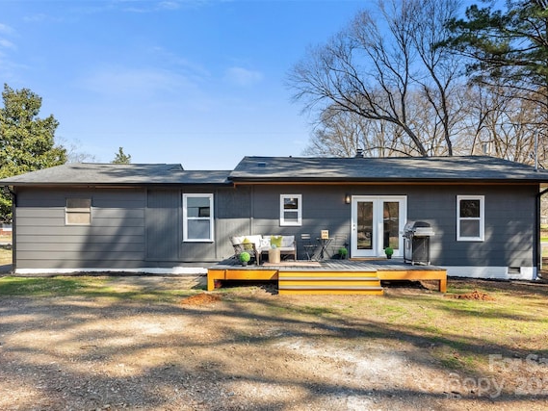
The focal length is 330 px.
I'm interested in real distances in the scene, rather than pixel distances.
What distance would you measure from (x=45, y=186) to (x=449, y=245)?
1067 cm

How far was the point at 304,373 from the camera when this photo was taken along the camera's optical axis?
3141 millimetres

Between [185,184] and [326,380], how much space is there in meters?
6.73

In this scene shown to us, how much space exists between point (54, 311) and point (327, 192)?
627 cm

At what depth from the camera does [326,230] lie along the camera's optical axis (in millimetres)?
8498

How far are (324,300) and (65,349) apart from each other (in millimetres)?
3986

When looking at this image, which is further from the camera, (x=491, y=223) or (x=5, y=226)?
(x=5, y=226)

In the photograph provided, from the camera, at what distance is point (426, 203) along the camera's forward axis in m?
8.53

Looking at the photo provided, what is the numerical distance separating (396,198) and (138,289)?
21.7 ft

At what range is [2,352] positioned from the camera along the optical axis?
12.2 ft

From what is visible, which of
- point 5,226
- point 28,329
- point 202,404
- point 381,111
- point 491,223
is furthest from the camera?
point 5,226

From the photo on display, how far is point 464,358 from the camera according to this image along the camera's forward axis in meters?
3.50

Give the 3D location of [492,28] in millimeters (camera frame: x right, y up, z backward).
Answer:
(6913, 5598, -10239)

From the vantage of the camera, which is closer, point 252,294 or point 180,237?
point 252,294

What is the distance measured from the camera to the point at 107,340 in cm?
408

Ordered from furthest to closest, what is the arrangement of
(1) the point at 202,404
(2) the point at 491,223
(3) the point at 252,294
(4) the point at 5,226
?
(4) the point at 5,226 > (2) the point at 491,223 > (3) the point at 252,294 > (1) the point at 202,404

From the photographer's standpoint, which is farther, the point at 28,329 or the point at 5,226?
the point at 5,226

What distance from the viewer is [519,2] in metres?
10.1

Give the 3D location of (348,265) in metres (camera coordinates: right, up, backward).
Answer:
(1.66, -1.33, -7.30)

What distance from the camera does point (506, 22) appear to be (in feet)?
32.9

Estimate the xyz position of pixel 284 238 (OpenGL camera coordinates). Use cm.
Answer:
(27, -83, -829)

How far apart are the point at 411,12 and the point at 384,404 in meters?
20.5

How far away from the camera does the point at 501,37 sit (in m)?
10.3
